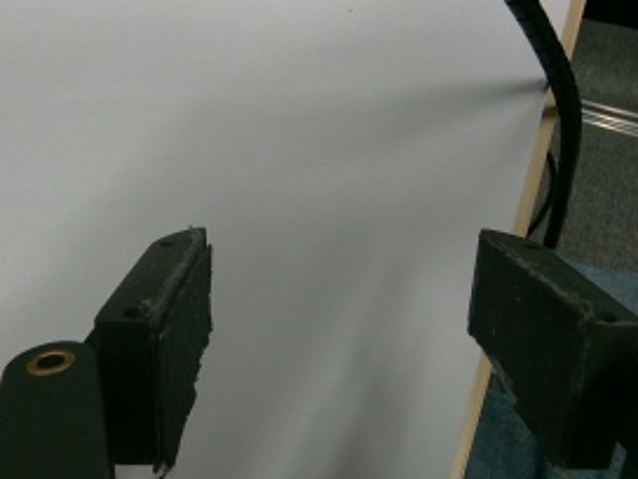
<question>How far away does point (388, 184) sit from the point where this was shot?</question>
<answer>About 20.6cm.</answer>
<question>So how far away from us is point (277, 151) in this picture?</question>
<answer>About 21.6cm.</answer>
<question>How much further from the camera does point (320, 172) appear to be than point (374, 376)?</question>
<answer>About 5.4cm.</answer>
<question>Camera-wise, point (629, 92) or point (460, 224), which is closer?</question>
<answer>Point (460, 224).</answer>
<question>Let me know the depth of point (392, 226).</question>
<answer>About 19.2cm.</answer>
<question>how far point (460, 224) from point (374, 376)</question>
<answer>About 7.1cm.</answer>
<question>How far apart, point to point, are point (629, 92) and point (320, 172)?</question>
<answer>About 123.1cm.</answer>
<question>Estimate how far point (388, 184) lies from point (392, 226) in the physical scene.</question>
<answer>About 2.2cm.</answer>
